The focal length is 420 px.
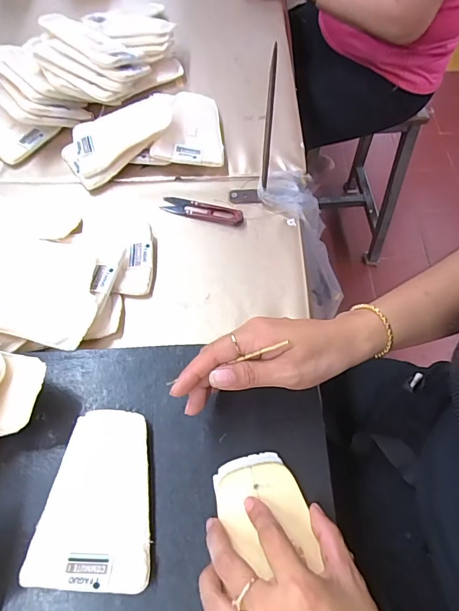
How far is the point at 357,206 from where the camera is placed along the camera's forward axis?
132.1 centimetres

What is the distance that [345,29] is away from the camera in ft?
2.438

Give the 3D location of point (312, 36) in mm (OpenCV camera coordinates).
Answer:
(178, -580, 917)

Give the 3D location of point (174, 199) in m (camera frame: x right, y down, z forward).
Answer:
(-0.067, -0.129, 0.517)

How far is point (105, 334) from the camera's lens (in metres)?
0.422

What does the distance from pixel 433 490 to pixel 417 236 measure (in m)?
1.248

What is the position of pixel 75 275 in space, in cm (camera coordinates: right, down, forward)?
(-15.7, -3.0, 42.9)

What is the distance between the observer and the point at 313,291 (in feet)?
2.322

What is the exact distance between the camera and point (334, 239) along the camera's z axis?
134.8 cm

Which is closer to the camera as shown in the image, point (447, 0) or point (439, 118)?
point (447, 0)

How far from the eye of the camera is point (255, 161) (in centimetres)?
58.1

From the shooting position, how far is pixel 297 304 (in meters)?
0.453

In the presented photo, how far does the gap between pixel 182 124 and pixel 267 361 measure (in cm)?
36.1

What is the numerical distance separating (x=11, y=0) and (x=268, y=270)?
2.177ft

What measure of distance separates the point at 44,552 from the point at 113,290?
0.243 meters

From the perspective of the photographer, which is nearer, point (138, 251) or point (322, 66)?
point (138, 251)

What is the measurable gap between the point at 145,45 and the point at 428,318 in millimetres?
537

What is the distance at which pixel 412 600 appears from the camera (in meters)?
0.349

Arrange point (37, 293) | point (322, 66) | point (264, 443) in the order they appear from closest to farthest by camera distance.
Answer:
point (264, 443) → point (37, 293) → point (322, 66)

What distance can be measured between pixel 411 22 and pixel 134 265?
0.595 m

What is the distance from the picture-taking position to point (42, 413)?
369mm

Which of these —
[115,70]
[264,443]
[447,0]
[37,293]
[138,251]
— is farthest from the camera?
[447,0]
